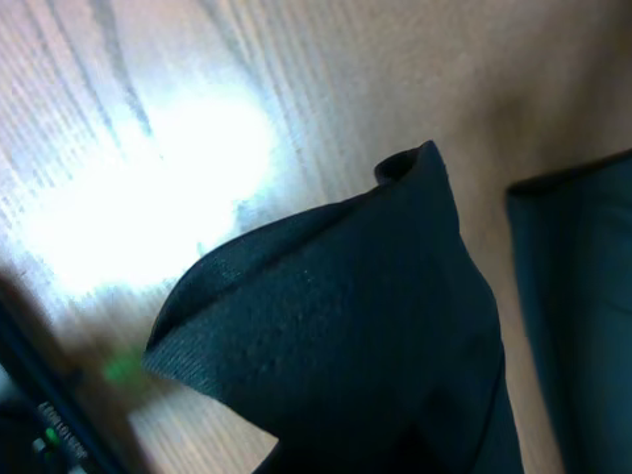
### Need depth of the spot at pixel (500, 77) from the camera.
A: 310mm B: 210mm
B

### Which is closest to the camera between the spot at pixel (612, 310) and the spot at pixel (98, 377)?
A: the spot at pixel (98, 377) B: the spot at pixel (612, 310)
B

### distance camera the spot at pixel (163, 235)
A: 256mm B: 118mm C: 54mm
A

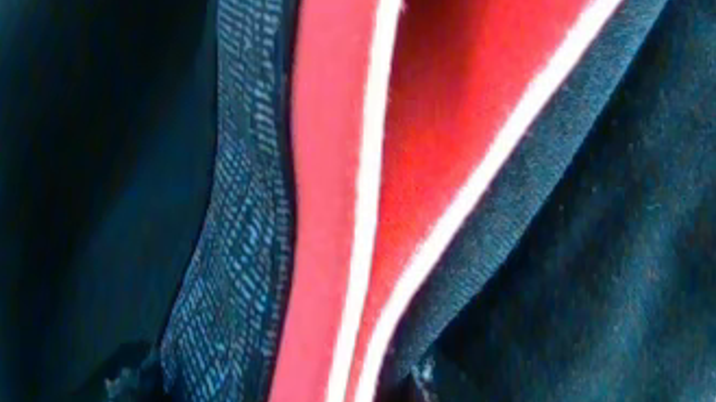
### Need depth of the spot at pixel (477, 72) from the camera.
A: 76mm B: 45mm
A

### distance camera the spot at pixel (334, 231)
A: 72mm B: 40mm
A

